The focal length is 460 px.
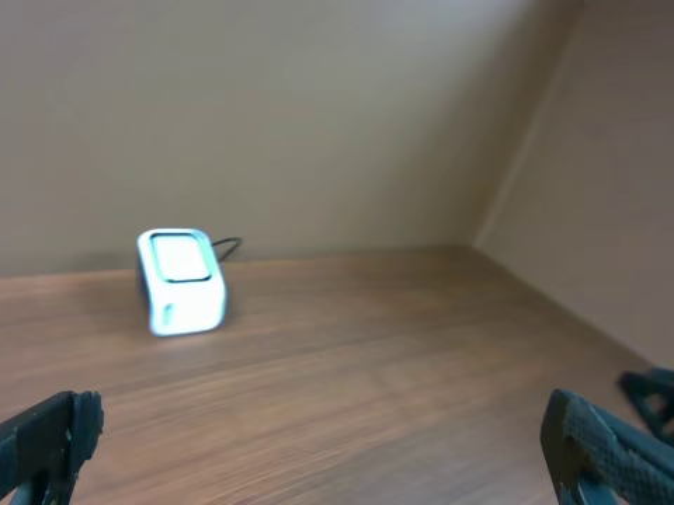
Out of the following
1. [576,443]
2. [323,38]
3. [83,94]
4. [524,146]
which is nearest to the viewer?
[576,443]

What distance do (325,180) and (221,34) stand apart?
0.952 ft

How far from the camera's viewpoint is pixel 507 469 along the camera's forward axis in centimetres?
52.1

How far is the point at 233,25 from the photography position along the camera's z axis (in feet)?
1.816

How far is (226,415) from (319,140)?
43.8cm

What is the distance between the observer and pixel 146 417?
43.6 cm

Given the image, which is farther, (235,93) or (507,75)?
(507,75)

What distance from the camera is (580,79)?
35.88 inches

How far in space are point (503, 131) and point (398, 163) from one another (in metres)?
0.277

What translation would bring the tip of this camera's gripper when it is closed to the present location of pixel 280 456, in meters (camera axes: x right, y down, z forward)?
(-0.051, 0.167, 0.349)

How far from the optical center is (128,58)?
50.9 cm

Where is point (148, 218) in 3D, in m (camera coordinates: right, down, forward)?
(-0.266, -0.048, 0.628)

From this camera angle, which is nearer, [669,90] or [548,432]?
[548,432]

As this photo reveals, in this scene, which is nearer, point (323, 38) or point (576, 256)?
point (323, 38)

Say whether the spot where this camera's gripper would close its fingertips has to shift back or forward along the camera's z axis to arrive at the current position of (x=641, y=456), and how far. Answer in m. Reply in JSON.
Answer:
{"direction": "back", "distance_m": 0.026}

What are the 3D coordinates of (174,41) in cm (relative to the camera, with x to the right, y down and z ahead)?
(-19.1, -24.9, 52.6)

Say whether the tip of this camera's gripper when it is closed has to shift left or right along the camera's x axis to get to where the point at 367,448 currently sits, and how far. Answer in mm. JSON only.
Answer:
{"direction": "right", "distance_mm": 37}

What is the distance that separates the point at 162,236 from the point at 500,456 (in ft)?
1.604

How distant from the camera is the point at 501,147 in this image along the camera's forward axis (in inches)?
38.97

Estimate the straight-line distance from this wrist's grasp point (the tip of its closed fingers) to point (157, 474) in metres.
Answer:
0.370

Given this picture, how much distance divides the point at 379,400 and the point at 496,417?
0.161 meters

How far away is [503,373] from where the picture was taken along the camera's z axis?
26.98 inches

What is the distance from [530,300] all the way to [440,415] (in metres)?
0.475

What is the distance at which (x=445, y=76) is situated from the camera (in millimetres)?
795

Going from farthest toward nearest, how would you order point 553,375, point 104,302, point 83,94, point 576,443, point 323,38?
point 553,375 > point 323,38 > point 104,302 > point 83,94 > point 576,443

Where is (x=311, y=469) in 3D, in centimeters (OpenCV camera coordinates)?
(-2.6, 21.2, 44.2)

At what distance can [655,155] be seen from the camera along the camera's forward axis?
2.691 feet
